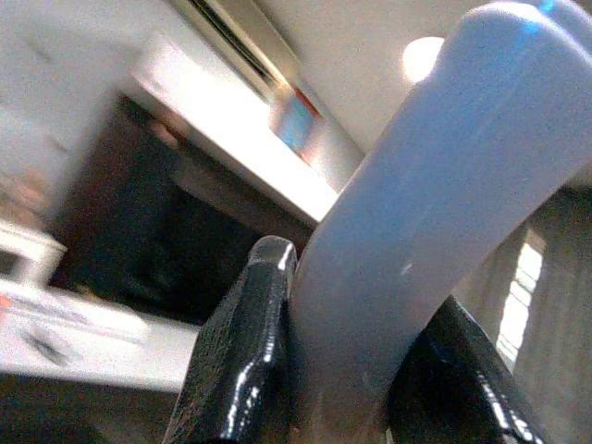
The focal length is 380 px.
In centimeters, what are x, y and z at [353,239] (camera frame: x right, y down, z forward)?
(0.9, 0.3, 5.9)

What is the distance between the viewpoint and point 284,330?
0.061 metres

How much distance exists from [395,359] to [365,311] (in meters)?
0.011

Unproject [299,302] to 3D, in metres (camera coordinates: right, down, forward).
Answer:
(0.001, 0.015, 0.065)

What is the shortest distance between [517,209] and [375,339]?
3.0 centimetres

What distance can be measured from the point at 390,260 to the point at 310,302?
0.015 meters

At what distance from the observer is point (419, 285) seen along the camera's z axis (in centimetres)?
5.8

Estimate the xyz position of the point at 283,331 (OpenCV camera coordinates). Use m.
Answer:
(-0.002, 0.018, 0.060)

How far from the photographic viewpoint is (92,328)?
0.965m

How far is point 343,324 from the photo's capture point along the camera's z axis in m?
0.060

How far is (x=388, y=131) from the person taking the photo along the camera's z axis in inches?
2.42

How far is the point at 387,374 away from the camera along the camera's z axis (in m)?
0.064

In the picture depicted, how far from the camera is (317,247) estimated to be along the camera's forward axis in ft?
0.209

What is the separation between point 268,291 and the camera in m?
0.065

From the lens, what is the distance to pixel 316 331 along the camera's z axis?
0.062 metres

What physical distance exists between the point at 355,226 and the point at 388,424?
0.130ft

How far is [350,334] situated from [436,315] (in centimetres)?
1.5

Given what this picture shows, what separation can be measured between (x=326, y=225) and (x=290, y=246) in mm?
24
